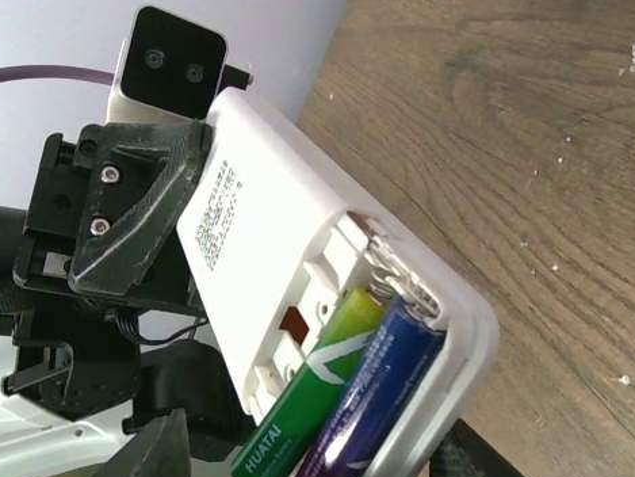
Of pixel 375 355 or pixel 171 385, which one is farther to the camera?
pixel 171 385

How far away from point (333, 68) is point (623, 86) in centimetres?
32.9

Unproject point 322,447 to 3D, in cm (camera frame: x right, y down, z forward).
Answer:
(0.1, 3.5, 8.8)

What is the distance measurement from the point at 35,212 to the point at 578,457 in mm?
274

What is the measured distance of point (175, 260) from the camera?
211mm

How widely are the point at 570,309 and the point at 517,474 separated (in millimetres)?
235

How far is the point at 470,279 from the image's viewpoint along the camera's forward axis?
34.1 cm

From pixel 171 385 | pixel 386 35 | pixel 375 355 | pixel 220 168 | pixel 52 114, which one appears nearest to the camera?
pixel 375 355

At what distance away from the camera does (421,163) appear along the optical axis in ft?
1.326

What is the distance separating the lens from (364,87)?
494 mm

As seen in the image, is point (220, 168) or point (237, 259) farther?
point (220, 168)

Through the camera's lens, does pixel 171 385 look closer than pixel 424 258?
No

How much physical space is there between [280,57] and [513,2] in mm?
334

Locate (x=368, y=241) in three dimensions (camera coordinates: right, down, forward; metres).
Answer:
(0.009, 0.001, 0.093)

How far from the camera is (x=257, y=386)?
0.112 m

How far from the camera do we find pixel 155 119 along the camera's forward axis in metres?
0.242

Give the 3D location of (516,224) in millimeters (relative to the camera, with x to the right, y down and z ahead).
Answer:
(120, -9, 318)

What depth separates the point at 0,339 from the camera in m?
0.333

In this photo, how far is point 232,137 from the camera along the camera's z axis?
0.478ft

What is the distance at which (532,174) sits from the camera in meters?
0.314

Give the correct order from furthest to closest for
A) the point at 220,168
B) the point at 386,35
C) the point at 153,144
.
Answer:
1. the point at 386,35
2. the point at 153,144
3. the point at 220,168

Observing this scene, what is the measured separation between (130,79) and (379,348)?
0.638 feet

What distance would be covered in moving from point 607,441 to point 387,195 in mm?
244
